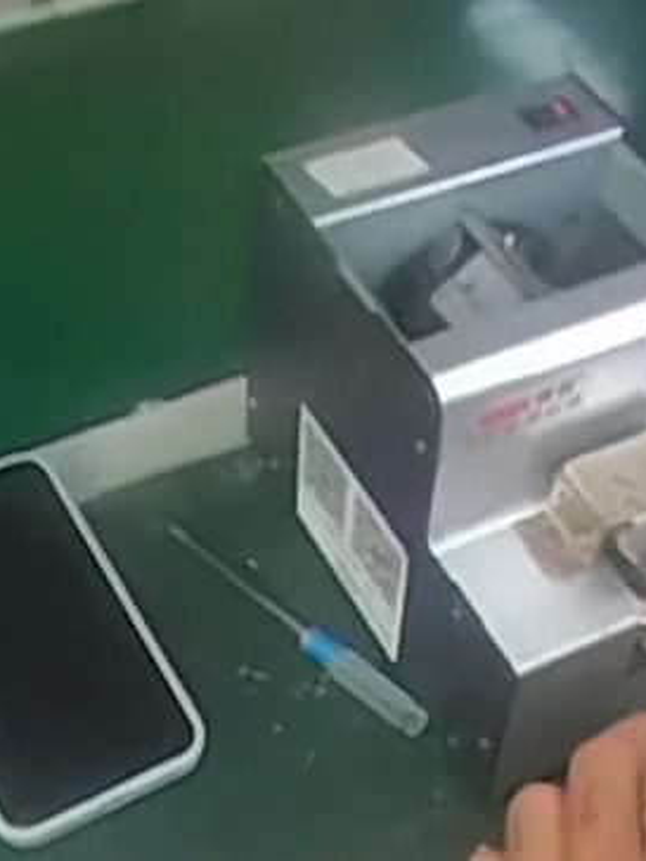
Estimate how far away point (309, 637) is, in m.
0.537
